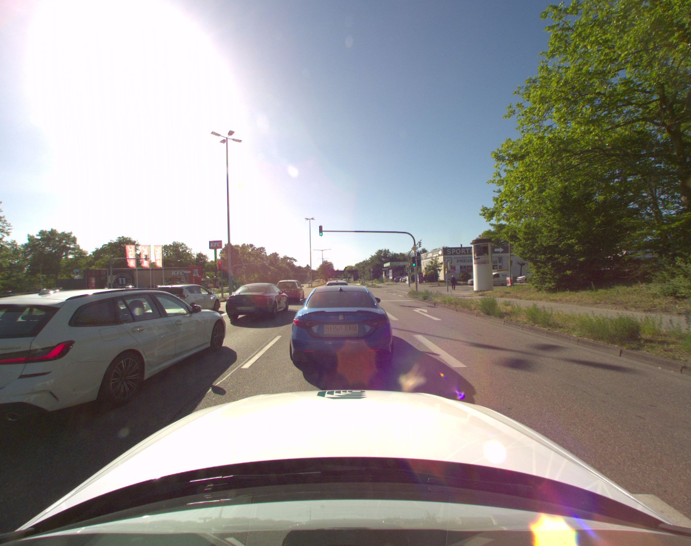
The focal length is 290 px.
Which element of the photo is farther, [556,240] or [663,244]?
[556,240]

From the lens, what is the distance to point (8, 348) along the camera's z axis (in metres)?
2.65

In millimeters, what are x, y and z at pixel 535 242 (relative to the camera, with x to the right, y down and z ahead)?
(10047, -1573, 15898)

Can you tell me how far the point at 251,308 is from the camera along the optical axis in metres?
10.8

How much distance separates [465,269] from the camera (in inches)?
2186

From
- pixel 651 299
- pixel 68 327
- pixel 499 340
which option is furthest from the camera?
pixel 651 299

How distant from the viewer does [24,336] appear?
2.68 metres

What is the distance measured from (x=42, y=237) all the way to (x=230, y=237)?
3349 inches

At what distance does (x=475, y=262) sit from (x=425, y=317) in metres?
13.4

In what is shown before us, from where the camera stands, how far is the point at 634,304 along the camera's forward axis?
1023 cm

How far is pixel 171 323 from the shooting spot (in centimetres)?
470

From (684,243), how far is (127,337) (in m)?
18.3

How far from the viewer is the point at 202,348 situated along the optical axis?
570cm

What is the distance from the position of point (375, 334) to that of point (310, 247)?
189ft

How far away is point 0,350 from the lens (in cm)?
262

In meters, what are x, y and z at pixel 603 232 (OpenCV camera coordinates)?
(11.63, -1.80, 13.68)

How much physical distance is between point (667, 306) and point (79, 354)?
47.0ft

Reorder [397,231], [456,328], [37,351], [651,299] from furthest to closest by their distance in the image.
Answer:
[397,231] > [651,299] > [456,328] > [37,351]

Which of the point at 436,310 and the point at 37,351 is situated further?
the point at 436,310

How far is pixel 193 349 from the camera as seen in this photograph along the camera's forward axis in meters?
5.37

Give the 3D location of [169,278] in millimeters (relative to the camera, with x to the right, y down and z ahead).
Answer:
(-43647, 1306, 71624)

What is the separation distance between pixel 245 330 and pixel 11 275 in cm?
11033

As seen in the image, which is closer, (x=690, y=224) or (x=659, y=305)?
(x=659, y=305)
